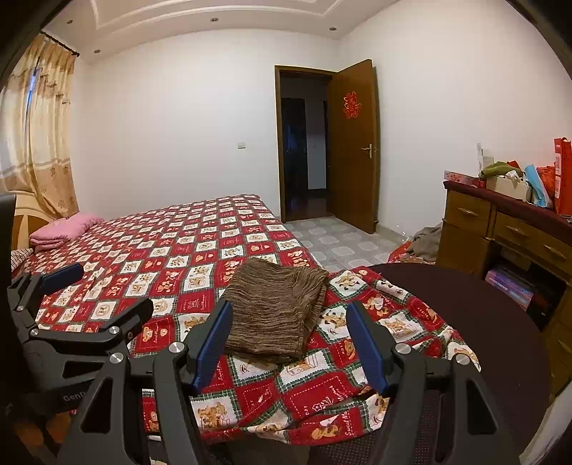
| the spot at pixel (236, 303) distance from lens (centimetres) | 39.7 |
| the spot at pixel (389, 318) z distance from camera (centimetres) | 35.8 |
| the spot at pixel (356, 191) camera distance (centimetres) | 247.0 |
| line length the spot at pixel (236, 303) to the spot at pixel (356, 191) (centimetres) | 239.1 |
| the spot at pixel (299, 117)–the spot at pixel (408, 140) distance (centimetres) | 163.8 |
